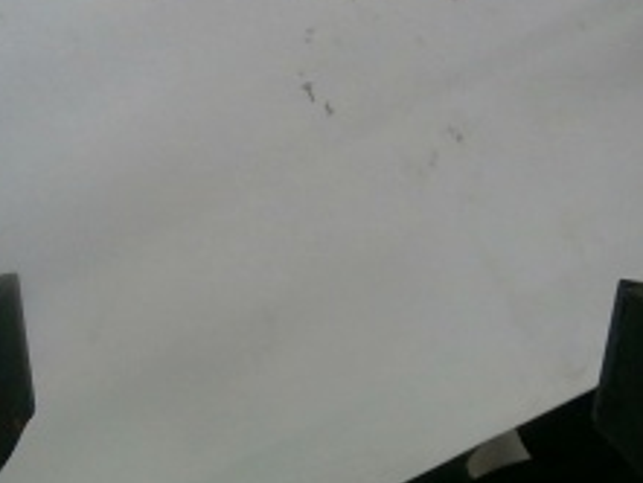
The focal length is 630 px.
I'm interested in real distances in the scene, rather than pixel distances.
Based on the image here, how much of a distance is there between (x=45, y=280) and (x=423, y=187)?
0.505 feet

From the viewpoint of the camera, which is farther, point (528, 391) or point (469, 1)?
point (528, 391)

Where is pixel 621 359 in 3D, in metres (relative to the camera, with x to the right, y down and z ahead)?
(0.041, 0.016, 0.092)

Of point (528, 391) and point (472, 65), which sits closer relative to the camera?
point (472, 65)

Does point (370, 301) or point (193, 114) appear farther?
point (370, 301)

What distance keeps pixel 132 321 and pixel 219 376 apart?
0.138ft

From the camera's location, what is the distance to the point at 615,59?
265 millimetres

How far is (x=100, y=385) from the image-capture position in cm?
24.5

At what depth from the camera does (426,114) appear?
0.255 meters

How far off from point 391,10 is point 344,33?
0.020 metres

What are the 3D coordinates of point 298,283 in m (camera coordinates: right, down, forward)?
(-0.010, 0.017, 0.254)

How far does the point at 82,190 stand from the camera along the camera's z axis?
236mm

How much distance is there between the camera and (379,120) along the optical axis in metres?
0.252

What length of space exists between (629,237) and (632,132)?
42 millimetres

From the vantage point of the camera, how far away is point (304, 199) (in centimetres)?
25.1

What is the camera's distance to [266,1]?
0.240 meters

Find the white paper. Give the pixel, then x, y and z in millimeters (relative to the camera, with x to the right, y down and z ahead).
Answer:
(286,202), at (-15, -15, 250)

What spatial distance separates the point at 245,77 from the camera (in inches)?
9.51
